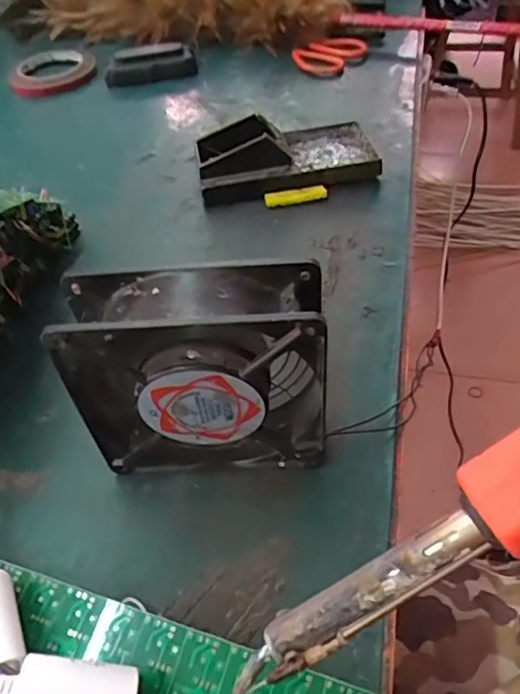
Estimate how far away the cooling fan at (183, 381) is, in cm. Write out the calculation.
Edges: (40, 337), (327, 337)
Real span ≈ 14.6 cm
Span in the image = 327 − 40 = 287 px
Focal length ≈ 550 px
Depth = focal length × real span / span in the image = 550 × 14.6 / 287 = 28.0 cm
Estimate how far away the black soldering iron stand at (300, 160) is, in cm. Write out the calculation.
Edges: (199, 182), (377, 152)
Real span ≈ 15.9 cm
Span in the image = √((377 − 199)² + (182 − 152)²) = 181 px
Depth = focal length × real span / span in the image = 550 × 15.9 / 181 = 48.3 cm
